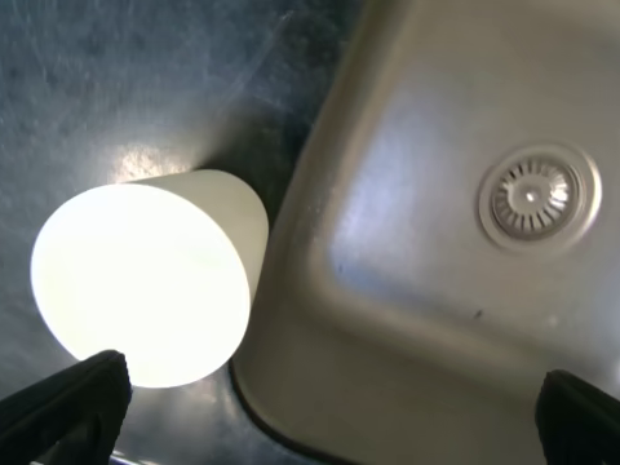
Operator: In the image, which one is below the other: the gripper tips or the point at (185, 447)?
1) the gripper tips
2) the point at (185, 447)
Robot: 2
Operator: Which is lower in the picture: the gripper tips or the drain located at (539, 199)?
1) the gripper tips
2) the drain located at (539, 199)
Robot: 1
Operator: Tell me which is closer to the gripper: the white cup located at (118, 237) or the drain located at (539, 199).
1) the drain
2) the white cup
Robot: 2
